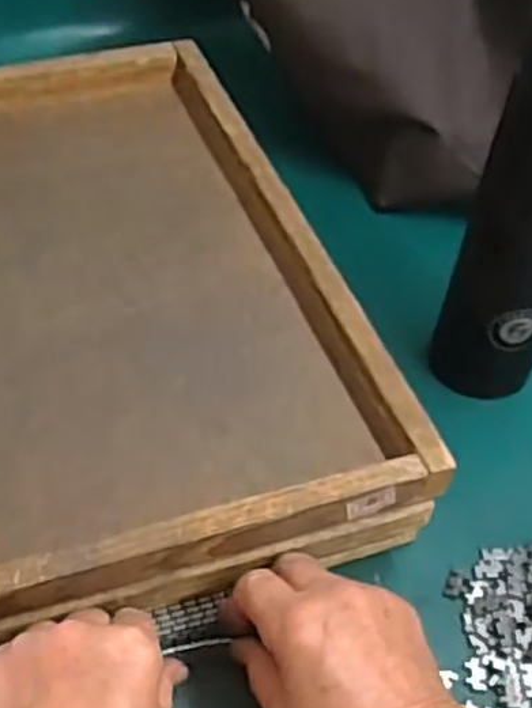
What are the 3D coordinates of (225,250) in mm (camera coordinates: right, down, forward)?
(-26, -58, 556)

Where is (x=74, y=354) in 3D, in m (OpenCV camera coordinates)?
(-0.105, 0.002, 0.486)

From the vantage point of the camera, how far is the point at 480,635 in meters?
0.439

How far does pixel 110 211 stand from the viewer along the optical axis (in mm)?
579

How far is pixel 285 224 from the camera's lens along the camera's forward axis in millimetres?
545

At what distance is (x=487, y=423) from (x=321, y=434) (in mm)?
165

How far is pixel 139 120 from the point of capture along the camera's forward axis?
2.135ft

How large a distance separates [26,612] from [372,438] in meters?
0.192

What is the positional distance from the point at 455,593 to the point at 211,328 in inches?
7.80

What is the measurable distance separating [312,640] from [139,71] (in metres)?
0.458

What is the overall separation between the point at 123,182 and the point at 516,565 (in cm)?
34.5

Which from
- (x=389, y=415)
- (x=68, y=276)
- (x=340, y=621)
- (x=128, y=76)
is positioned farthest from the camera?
(x=128, y=76)

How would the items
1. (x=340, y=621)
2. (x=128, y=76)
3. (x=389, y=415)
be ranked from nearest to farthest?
1. (x=340, y=621)
2. (x=389, y=415)
3. (x=128, y=76)

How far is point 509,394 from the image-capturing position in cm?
56.2

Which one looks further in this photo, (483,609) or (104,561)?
(483,609)

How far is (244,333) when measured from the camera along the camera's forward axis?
0.506 m

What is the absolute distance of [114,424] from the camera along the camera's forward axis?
456mm

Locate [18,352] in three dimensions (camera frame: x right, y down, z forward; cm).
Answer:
(-13.5, 0.1, 48.3)

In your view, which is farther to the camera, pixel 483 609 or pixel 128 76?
pixel 128 76

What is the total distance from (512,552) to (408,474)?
0.105 m

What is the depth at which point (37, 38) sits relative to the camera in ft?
2.658

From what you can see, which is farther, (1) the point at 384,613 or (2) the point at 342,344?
(2) the point at 342,344

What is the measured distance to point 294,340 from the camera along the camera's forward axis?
0.503 meters
